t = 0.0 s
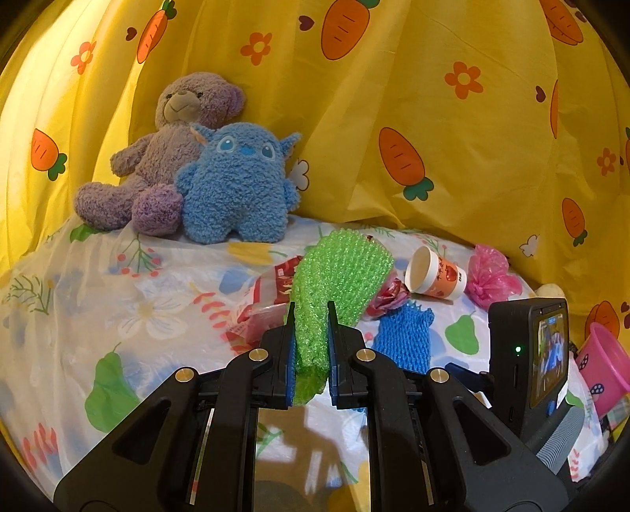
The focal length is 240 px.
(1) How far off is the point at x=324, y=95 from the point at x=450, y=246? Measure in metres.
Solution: 0.391
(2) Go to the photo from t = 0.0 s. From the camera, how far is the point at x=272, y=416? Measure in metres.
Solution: 0.154
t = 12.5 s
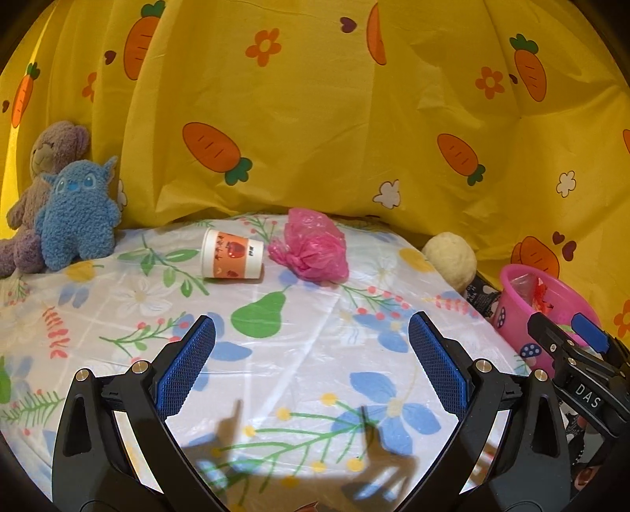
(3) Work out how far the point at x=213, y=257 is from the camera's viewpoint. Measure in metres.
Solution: 0.288
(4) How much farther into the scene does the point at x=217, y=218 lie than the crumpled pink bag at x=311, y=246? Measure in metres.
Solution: 0.148
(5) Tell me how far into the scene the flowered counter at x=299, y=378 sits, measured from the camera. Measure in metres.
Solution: 0.204
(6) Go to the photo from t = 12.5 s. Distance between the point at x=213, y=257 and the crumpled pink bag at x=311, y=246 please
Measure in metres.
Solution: 0.130
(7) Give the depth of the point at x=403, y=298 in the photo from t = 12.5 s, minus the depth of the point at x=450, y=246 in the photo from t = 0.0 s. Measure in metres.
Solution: -0.125
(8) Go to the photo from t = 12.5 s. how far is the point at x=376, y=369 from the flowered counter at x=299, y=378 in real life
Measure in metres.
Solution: 0.079
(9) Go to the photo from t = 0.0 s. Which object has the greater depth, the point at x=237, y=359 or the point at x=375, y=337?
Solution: point at x=375, y=337
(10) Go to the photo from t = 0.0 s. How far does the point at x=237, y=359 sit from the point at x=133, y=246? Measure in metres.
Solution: 0.288
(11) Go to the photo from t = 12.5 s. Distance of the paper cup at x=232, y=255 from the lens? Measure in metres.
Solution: 0.296
